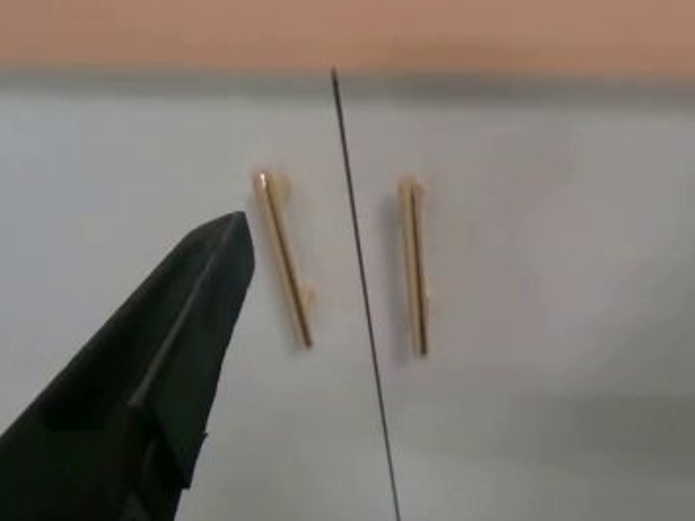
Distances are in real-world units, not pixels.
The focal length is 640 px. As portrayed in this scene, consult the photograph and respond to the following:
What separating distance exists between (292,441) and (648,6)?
1.586 ft

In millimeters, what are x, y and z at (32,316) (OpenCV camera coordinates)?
(-233, 42, 517)

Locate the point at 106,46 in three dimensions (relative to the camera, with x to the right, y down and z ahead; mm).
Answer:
(-114, -103, 326)

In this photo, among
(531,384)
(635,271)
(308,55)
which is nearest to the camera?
(308,55)

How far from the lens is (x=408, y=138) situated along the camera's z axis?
0.337m

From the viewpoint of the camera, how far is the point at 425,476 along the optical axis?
2.111ft

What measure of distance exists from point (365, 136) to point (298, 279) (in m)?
0.132

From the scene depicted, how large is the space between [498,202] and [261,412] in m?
0.323

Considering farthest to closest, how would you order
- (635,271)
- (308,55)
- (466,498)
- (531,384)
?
(466,498) → (531,384) → (635,271) → (308,55)

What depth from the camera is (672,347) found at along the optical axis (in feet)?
1.430

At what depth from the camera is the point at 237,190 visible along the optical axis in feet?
1.259

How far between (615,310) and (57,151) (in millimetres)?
355

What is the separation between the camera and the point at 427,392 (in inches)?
20.66

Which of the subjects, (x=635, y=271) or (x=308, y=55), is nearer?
(x=308, y=55)

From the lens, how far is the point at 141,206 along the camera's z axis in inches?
15.91

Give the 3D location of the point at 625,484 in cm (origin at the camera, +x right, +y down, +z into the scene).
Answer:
(27.8, 22.6, 60.5)

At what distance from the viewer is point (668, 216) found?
344 millimetres

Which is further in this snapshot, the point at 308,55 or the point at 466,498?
the point at 466,498

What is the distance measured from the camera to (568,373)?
0.476 meters

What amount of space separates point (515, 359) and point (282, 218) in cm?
21.1

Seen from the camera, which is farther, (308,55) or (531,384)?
(531,384)

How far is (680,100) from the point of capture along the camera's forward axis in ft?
0.937

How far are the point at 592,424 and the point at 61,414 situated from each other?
0.512m
